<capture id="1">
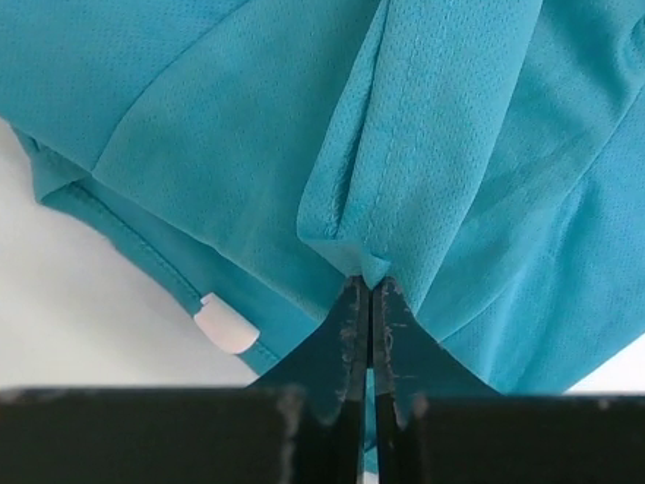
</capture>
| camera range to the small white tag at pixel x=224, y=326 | 0.222 m. |
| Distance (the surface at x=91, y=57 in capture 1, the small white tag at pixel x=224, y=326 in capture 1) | 0.104 m. |
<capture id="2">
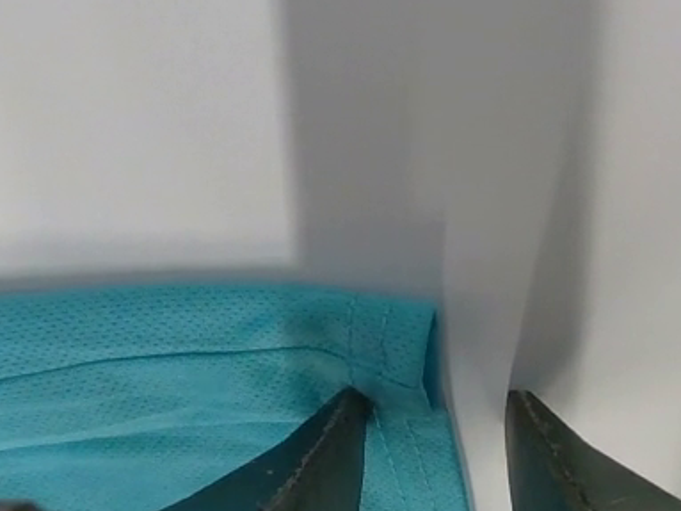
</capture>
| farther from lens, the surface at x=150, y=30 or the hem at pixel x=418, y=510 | The hem at pixel x=418, y=510. |
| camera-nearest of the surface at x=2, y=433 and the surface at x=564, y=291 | The surface at x=564, y=291. |
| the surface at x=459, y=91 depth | 0.128 m. |
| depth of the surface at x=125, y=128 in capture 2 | 0.139 m. |
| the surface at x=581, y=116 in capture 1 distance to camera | 0.185 m. |
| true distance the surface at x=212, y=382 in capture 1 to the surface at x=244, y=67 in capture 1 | 0.144 m. |
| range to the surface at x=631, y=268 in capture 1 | 0.206 m. |
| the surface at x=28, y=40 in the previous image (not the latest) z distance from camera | 0.184 m. |
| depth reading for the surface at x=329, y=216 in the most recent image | 0.142 m. |
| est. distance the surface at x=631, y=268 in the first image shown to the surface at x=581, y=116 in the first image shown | 0.065 m. |
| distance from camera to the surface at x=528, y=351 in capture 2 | 0.150 m. |
